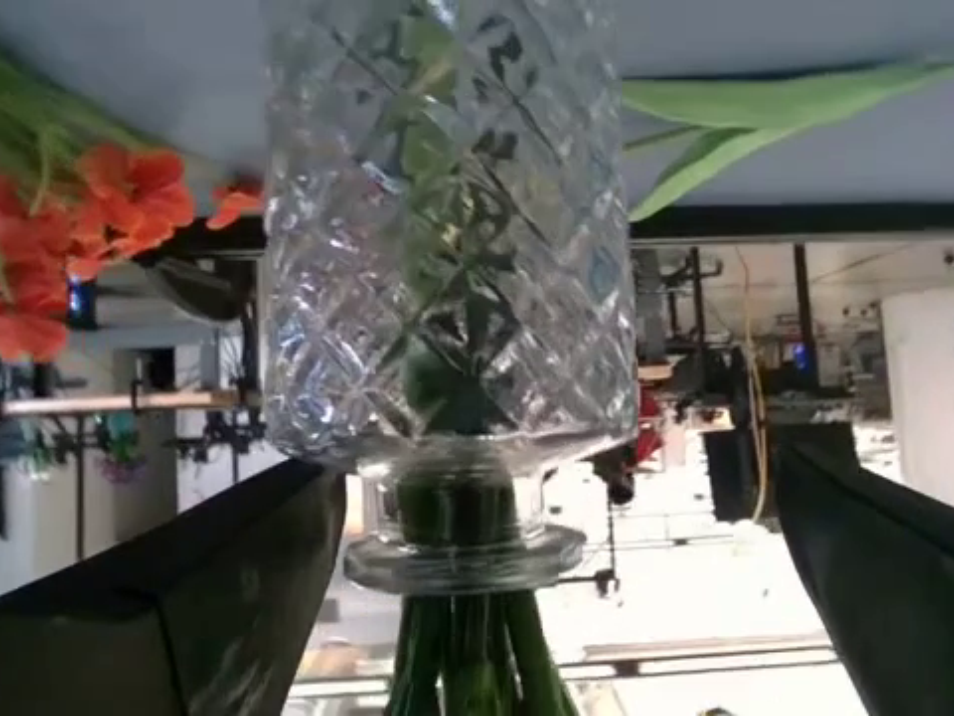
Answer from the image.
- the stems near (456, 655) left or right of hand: left
